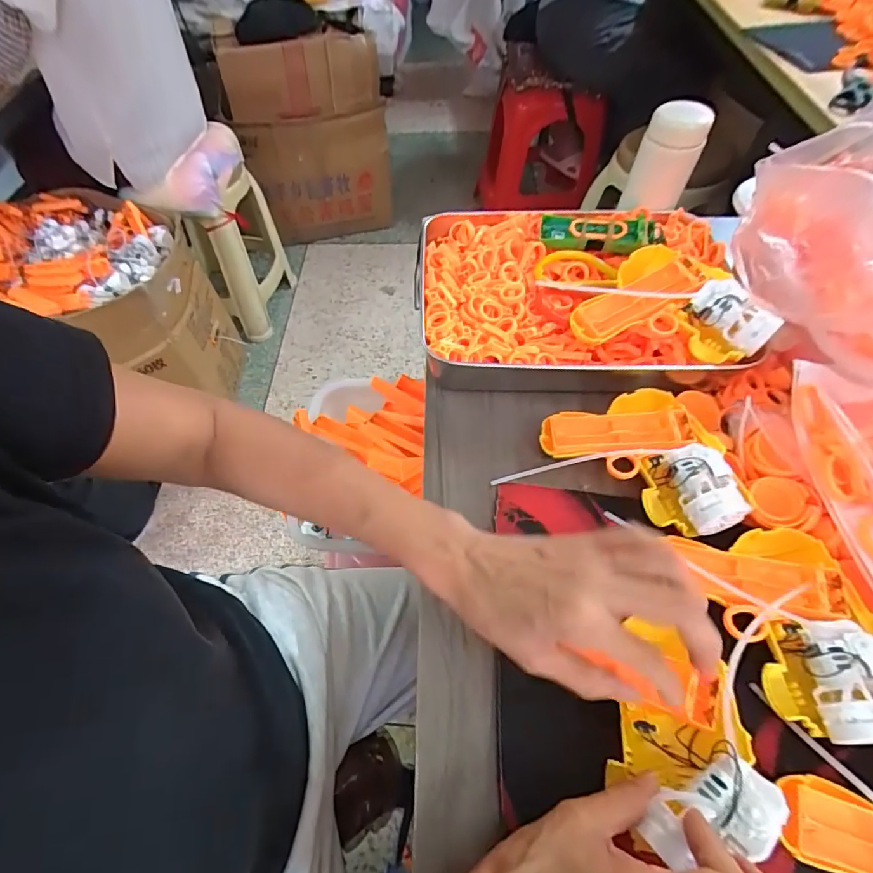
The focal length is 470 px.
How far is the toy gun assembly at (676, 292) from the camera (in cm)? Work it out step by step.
Edge pixels: (534, 282), (778, 317)
Physical size ≈ 22.4 cm
Apparent size = sqrt((778 - 534)^2 + (317 - 282)^2) = 246 px
Depth = focal length * physical size / apparent size = 470 * 22.4 / 246 = 42.8 cm
